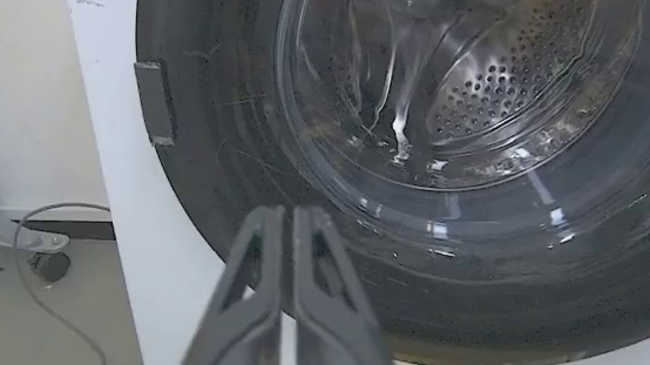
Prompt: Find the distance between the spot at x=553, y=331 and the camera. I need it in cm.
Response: 46.7 centimeters or so.

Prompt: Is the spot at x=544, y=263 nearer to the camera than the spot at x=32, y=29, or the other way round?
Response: That would be the spot at x=544, y=263.

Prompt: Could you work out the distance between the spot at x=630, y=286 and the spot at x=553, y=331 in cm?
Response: 6.8 centimeters or so.

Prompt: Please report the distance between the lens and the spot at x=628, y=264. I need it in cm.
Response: 44.2 centimeters from the camera.

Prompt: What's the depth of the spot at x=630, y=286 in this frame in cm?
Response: Roughly 44.5 centimeters from the viewpoint.

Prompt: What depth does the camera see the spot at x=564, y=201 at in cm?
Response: The spot at x=564, y=201 sits about 48.3 centimeters away.

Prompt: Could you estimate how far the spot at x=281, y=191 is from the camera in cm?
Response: The depth is 46.1 centimeters.

